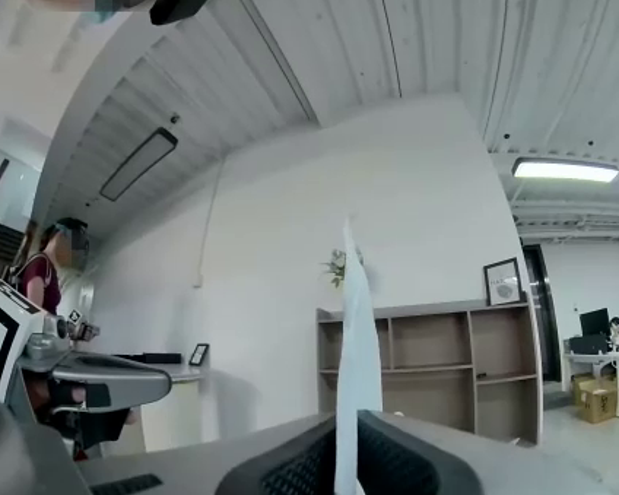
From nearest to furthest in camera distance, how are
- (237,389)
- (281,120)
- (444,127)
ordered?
(237,389) → (444,127) → (281,120)

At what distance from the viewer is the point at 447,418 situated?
63.5 cm

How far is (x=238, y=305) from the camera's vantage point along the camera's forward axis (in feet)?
4.342

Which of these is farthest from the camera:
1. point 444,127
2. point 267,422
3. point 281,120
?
point 281,120

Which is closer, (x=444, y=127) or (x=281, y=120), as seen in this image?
(x=444, y=127)

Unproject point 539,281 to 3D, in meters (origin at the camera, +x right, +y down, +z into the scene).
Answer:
(4.308, 0.394, 2.802)

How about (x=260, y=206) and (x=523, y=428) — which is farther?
(x=260, y=206)

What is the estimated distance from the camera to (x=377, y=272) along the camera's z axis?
3.441ft

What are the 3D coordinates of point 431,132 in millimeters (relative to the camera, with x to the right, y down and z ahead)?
(764, -810, 1308)

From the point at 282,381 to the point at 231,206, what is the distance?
1308 millimetres

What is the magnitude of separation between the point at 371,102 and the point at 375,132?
0.411 meters

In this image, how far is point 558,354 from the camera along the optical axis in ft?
6.847

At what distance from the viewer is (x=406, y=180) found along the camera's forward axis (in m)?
1.208

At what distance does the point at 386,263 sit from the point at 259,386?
3.105ft

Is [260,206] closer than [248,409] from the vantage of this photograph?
No

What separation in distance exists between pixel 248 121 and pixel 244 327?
5.721 ft

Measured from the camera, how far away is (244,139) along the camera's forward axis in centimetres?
210.5

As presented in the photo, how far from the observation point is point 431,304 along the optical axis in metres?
0.871

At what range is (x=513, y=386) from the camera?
56.3 cm

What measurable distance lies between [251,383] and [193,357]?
0.486 m

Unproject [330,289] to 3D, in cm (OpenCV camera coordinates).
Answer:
(10.5, 21.4, 111.2)

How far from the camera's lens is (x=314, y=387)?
3.059 feet

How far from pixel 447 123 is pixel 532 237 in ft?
11.532
